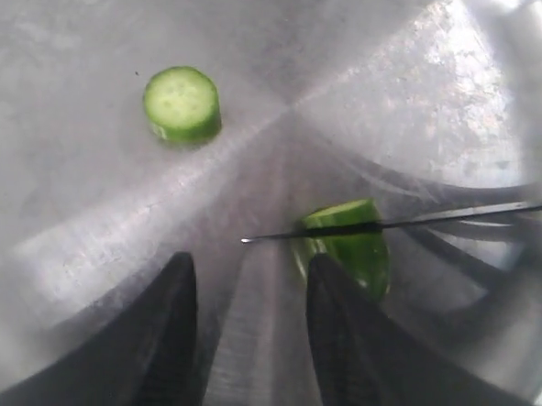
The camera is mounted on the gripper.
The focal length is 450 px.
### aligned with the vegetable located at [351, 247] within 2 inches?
yes

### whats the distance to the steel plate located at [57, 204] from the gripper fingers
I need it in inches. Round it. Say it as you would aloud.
three inches

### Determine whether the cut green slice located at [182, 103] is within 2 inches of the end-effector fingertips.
no

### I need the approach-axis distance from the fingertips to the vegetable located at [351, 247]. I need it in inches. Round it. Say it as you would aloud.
one inch

